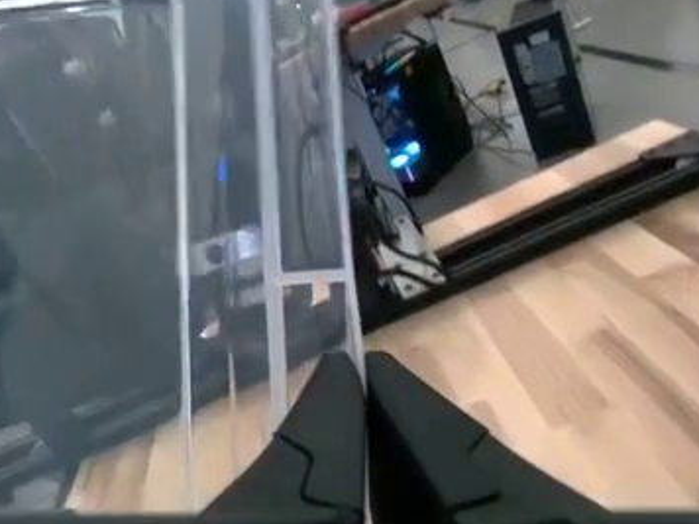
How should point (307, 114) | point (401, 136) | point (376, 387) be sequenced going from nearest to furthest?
point (376, 387)
point (307, 114)
point (401, 136)

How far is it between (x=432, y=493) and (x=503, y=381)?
1.533 feet

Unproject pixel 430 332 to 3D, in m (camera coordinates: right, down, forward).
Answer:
(0.076, 0.068, 0.613)

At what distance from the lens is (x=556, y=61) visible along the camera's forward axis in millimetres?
2520

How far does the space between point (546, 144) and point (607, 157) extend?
1.999 m

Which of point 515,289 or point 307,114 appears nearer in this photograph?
point 307,114

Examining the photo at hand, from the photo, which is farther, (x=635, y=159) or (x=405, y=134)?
(x=405, y=134)

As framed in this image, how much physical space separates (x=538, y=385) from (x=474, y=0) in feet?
14.448

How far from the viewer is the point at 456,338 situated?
58.7 cm

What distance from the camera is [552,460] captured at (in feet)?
1.401

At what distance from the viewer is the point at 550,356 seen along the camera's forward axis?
0.515 metres

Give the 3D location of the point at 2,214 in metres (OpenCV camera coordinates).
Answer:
(-0.079, -0.011, 0.139)

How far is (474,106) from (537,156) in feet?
2.877

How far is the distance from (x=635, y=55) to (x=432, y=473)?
360.9cm

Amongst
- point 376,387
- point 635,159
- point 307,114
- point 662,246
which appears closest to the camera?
point 376,387

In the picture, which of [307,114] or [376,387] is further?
[307,114]

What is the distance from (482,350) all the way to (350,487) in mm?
512

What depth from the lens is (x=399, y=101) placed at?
9.493 feet

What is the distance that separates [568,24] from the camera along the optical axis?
251.2 centimetres

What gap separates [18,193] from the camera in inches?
5.48

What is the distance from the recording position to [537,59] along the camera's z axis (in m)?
2.528

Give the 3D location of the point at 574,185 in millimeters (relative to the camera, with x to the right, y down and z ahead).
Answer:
(252, -86, 742)

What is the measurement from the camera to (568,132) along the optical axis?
263.2 centimetres
